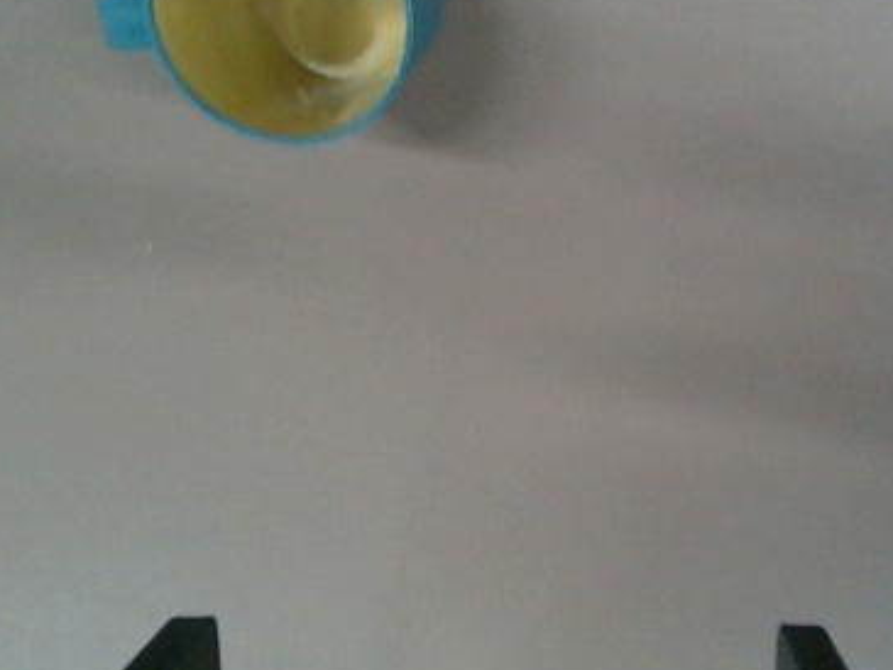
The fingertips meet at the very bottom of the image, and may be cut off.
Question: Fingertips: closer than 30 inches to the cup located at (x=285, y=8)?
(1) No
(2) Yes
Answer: 2

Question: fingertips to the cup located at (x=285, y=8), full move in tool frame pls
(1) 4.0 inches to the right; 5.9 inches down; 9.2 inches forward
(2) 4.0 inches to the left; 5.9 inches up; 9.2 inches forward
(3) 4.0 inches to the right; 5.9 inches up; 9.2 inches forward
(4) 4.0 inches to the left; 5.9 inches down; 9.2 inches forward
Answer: 2

